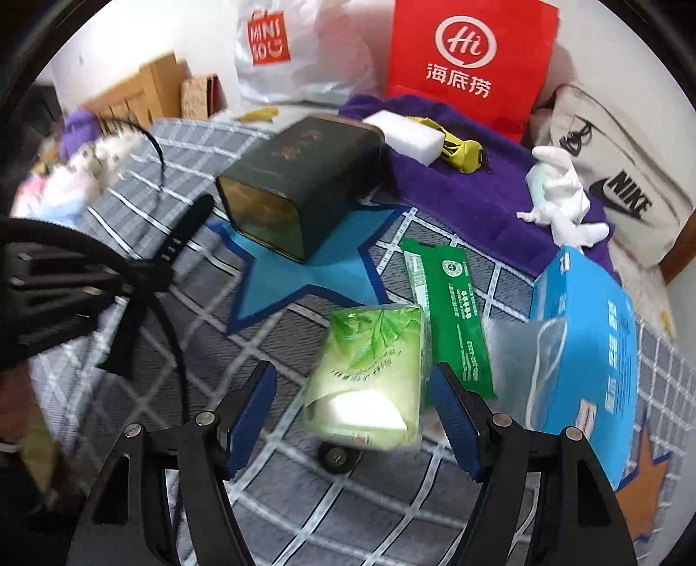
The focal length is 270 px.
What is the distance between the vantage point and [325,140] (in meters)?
0.173

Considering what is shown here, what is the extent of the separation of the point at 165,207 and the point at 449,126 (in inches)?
15.04

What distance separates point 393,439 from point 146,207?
1.038 ft

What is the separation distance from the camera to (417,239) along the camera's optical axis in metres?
0.208

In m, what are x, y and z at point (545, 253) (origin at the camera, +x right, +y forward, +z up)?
(0.155, 0.174, 0.035)

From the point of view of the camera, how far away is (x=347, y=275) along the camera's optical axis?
188 mm

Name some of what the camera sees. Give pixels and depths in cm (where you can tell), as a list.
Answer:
- blue tissue box (595,348)
- purple towel (469,190): 19.1 cm
- green tissue pack (374,374): 11.7 cm
- green sachet (452,314): 16.5 cm

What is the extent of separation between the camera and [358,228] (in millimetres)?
211

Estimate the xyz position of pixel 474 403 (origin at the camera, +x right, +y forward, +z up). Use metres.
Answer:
(0.042, 0.081, -0.037)

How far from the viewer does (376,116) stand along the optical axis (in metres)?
0.243

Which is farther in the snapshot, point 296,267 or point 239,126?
point 239,126

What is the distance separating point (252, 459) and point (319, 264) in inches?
5.39

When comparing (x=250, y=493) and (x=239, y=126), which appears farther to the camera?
(x=239, y=126)

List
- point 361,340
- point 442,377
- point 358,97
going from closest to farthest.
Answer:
point 442,377 < point 361,340 < point 358,97

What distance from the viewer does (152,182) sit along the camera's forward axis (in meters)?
0.241

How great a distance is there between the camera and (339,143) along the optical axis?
0.172 metres

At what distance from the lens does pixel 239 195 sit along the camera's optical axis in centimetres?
16.2

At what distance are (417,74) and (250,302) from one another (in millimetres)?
391
